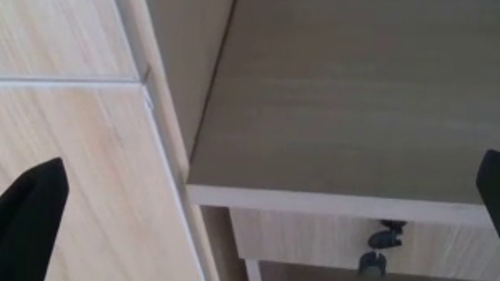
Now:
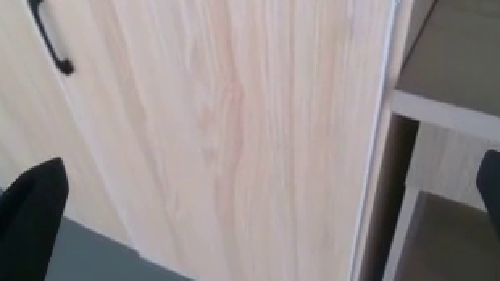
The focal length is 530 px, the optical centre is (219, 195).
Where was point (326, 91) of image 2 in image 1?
[122, 196]
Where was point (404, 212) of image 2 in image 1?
[252, 279]
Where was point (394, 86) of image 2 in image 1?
[186, 180]
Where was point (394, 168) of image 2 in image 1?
[226, 242]
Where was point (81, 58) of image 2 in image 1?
out of view
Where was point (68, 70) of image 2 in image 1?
out of view
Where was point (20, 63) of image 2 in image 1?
out of view
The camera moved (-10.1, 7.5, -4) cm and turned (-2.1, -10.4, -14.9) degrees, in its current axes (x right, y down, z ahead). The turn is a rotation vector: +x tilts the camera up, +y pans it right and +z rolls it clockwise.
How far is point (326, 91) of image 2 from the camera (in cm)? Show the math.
In image 1: (122, 196)
Lens distortion: small
Corrected for the turn = (122, 196) rotated by (2.1, 10.4, 14.9) degrees = (224, 165)
Disparity in x = 224 - 326 = -102 px
Pixels from centre = 224 - 219 = 5 px
Depth = (focal length * move right - pixels from centre * move ahead) / disparity = (530 * (-10.1) - 5 * (-4)) / (-102) = (-5353 - (-20)) / (-102) = -5333 / (-102) = 52.3 cm
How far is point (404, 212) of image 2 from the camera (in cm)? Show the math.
In image 1: (252, 279)
Lens distortion: small
Corrected for the turn = (252, 279) rotated by (2.1, 10.4, 14.9) degrees = (328, 280)
Disparity in x = 328 - 404 = -76 px
Pixels from centre = 328 - 219 = 109 px
Depth = (focal length * move right - pixels from centre * move ahead) / disparity = (530 * (-10.1) - 109 * (-4)) / (-76) = (-5353 - (-436)) / (-76) = -4917 / (-76) = 64.7 cm
